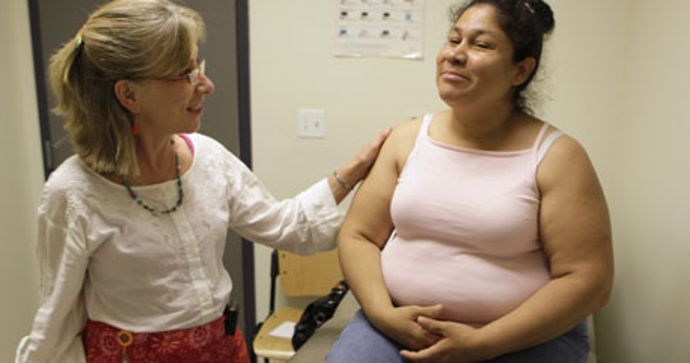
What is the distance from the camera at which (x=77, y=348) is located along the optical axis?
1104mm

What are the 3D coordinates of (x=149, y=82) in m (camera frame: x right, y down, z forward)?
(-0.38, -0.19, 1.03)

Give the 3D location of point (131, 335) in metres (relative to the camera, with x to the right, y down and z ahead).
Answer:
(-0.45, 0.32, 1.08)

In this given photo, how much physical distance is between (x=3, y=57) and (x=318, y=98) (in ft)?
4.77

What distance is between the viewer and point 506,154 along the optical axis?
1.19m

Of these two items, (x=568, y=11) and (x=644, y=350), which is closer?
(x=644, y=350)

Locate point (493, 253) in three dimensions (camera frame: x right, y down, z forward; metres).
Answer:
(0.31, 0.15, 1.14)

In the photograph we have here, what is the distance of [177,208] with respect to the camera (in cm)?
112

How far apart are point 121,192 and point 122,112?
16cm

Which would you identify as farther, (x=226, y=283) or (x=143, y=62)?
(x=226, y=283)

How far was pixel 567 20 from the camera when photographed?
2.13m

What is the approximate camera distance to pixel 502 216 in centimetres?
112

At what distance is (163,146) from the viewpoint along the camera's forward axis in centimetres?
116

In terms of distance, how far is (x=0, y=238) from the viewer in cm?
235

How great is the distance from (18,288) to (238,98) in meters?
1.43

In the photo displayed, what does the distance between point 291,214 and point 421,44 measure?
1.14 metres

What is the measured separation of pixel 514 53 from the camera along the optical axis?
1.19 metres

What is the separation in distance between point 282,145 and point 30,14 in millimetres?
1319

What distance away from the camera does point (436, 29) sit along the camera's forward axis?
7.21ft

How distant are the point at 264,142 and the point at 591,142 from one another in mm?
1359

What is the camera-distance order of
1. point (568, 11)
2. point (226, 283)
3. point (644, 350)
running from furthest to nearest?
point (568, 11)
point (644, 350)
point (226, 283)

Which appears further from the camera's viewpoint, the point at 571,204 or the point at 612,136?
the point at 612,136

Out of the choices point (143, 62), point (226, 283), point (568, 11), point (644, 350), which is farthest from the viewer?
point (568, 11)
